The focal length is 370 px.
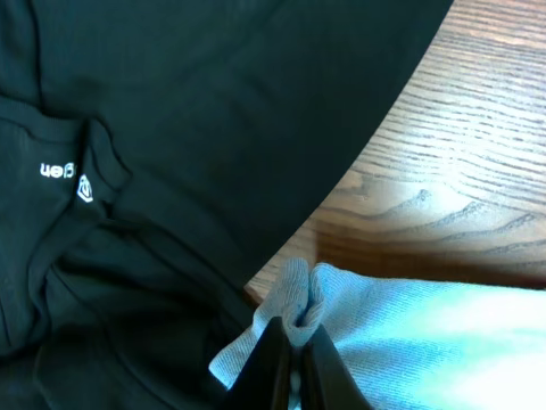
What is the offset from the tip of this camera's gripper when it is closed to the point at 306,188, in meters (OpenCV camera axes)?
(0.015, -0.044, 0.132)

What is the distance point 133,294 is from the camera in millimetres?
232

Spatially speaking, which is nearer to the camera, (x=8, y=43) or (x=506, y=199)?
(x=506, y=199)

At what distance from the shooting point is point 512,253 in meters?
0.21

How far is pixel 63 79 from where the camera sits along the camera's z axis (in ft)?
0.79

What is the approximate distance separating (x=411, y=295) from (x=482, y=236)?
7.2 cm

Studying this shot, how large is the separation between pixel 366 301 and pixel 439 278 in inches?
2.81

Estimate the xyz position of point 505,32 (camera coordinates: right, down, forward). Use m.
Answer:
(0.128, -0.095, 0.194)

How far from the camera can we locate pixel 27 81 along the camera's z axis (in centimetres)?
24.1

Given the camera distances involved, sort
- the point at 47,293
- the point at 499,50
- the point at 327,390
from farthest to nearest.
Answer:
1. the point at 47,293
2. the point at 499,50
3. the point at 327,390

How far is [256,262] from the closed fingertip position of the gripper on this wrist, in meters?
0.15

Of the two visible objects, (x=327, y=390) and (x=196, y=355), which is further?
(x=196, y=355)

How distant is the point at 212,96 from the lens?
0.22 metres

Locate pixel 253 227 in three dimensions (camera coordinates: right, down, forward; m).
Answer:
(-0.012, 0.014, 0.235)

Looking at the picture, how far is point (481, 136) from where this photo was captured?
0.20 m

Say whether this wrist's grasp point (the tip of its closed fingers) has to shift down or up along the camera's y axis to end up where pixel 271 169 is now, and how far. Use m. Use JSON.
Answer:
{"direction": "up", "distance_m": 0.056}

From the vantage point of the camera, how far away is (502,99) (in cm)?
19.9

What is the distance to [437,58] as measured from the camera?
204 mm

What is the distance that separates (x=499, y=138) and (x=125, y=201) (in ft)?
0.75

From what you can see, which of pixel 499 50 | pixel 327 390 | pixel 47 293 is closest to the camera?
pixel 327 390

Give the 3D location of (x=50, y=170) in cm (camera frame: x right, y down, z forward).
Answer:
(-13.3, -2.1, 22.9)

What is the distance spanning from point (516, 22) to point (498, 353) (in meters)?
0.18

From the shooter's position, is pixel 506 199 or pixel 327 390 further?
pixel 506 199

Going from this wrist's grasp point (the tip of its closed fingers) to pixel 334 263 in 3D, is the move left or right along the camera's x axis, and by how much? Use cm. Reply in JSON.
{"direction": "right", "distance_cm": 3.4}

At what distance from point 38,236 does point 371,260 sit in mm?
206

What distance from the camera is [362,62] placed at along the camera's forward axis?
0.20 meters

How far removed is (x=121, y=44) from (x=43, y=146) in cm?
7.6
